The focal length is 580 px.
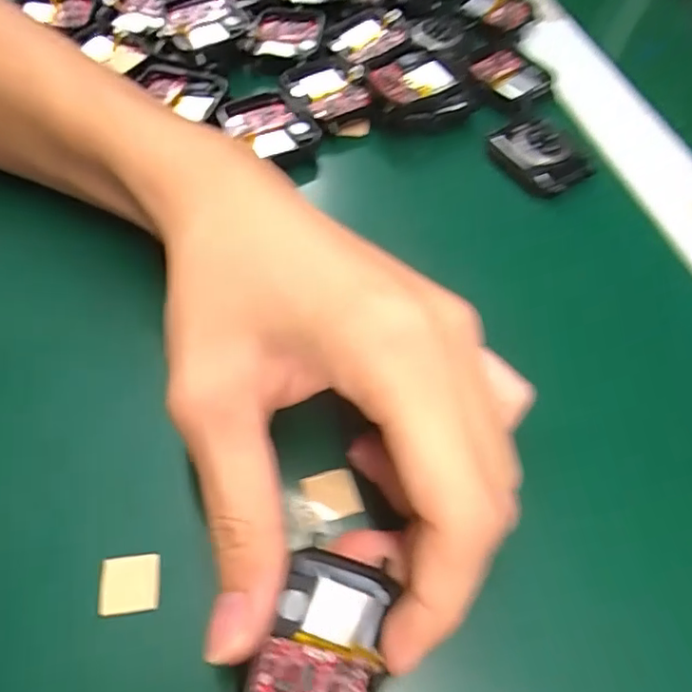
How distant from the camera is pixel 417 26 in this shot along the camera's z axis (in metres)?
0.312

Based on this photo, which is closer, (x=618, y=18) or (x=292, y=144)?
(x=292, y=144)

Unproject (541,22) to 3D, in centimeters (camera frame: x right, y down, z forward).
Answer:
(11.2, -18.6, 33.4)

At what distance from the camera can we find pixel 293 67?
0.952 feet

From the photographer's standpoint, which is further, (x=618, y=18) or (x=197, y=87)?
(x=618, y=18)

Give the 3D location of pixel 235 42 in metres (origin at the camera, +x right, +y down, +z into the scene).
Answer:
(-0.055, -0.151, 0.289)

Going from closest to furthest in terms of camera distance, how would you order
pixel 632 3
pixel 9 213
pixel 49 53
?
pixel 49 53, pixel 9 213, pixel 632 3

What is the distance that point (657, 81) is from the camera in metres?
0.931

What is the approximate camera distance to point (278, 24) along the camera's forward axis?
1.036 feet

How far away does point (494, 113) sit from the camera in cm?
28.7

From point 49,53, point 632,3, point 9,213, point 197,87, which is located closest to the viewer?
point 49,53

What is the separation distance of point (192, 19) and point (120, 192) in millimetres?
149

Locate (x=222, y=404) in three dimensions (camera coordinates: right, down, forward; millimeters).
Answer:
(-33, 15, 154)

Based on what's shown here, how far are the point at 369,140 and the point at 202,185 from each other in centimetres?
12.5

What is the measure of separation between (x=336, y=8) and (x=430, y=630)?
1.028 feet

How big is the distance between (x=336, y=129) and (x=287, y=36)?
76 mm

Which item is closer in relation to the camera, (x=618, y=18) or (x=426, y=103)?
(x=426, y=103)

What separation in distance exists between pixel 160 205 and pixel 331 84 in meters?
0.146

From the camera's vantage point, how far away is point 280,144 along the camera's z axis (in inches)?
10.34

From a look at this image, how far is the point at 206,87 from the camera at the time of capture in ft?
0.927

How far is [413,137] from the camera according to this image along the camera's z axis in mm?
284

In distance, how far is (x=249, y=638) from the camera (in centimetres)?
13.9

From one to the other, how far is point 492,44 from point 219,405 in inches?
10.42
